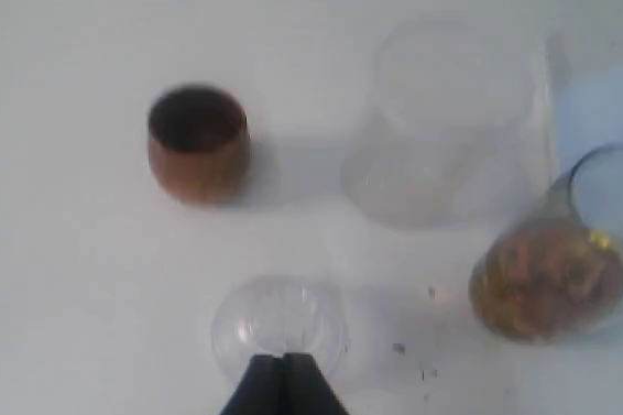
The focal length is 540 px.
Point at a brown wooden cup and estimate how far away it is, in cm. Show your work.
Pixel: (199, 137)
Opposite edges: (199, 85), (199, 203)
Span in the image = 203 − 85 = 118 px
Real span ≈ 8.3 cm
Depth = focal length × real span ÷ span in the image = 540 × 8.3 ÷ 118 = 38.0 cm
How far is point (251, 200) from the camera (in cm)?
42.2
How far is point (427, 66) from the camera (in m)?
0.33
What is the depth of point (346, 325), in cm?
38.1
